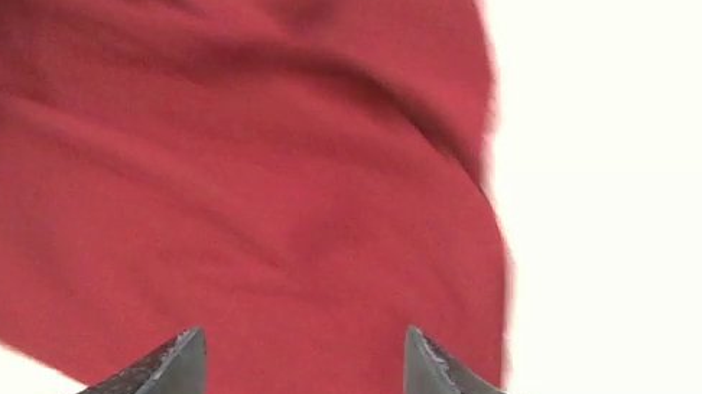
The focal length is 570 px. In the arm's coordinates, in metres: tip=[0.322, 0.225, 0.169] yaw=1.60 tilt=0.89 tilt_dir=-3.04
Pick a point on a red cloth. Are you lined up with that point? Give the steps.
Red cloth: pixel (126, 137)
Going straight down, the gripper lands at: (339, 311)
Offset right in the image ≈ -0.115 m
Offset up in the image ≈ 0.093 m
Image right, in the arm's axes = (cos(yaw), sin(yaw)) = (cos(1.60), sin(1.60)) = (-0.029, 1.000)
Image up, in the arm's axes = (-sin(yaw), cos(yaw)) = (-1.000, -0.029)
Move = offset right × image right + offset up × image up = -0.115 × (-0.029, 1.000) + 0.093 × (-1.000, -0.029) = (-0.090, -0.118) m
New position = tip + move = (0.322, 0.225) + (-0.090, -0.118) = (0.232, 0.107) m
Distance to move = √((-0.090)² + (-0.118)²) = 0.148 m
Lined up (within 0.02 m)? 0.148 ≥ 0.02, so no
